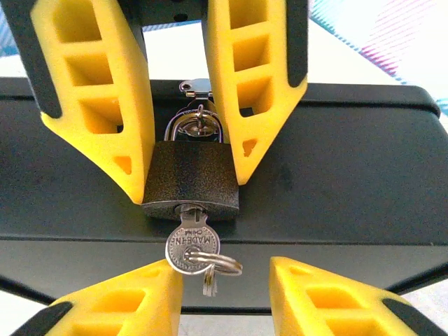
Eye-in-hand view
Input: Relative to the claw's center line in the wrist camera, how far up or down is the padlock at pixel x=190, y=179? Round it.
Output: 3 cm up
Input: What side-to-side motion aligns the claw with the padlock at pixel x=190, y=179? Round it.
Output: 1 cm left
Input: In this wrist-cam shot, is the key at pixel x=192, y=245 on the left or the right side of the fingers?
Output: Left
